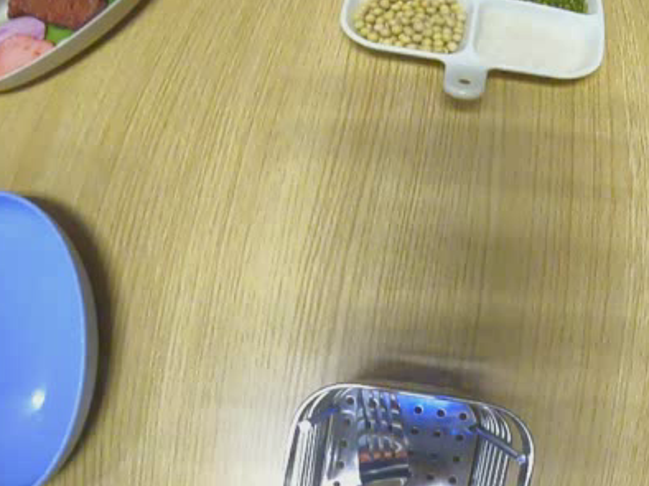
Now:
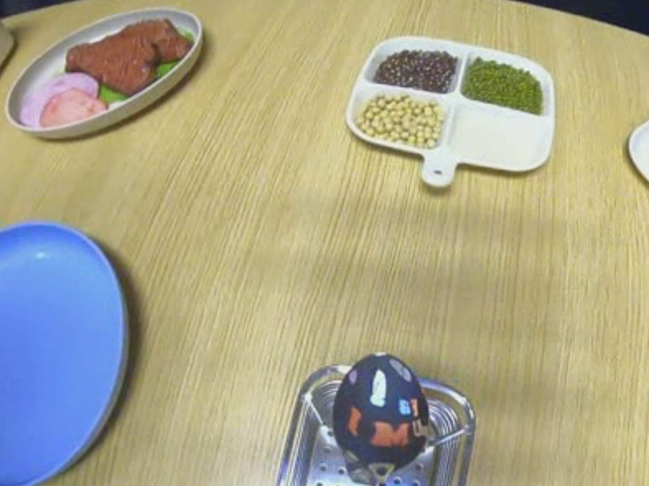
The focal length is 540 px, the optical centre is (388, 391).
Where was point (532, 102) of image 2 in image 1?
[574, 0]
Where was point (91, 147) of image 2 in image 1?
[38, 94]
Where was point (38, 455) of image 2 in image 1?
[24, 465]
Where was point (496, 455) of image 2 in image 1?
[550, 433]
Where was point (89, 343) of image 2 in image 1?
[53, 324]
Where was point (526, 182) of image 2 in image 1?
[575, 91]
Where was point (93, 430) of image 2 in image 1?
[74, 426]
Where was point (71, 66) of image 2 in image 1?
[14, 12]
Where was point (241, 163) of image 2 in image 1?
[215, 86]
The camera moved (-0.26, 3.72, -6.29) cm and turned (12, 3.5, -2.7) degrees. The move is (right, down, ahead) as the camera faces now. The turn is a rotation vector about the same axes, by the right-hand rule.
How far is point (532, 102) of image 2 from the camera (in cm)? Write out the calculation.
In image 1: (574, 0)
Lens distortion: too large to triangulate
Depth by eye ~ 35.5 cm
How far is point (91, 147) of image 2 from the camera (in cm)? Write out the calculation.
In image 1: (38, 94)
Lens distortion: too large to triangulate
Depth by eye ~ 35.5 cm
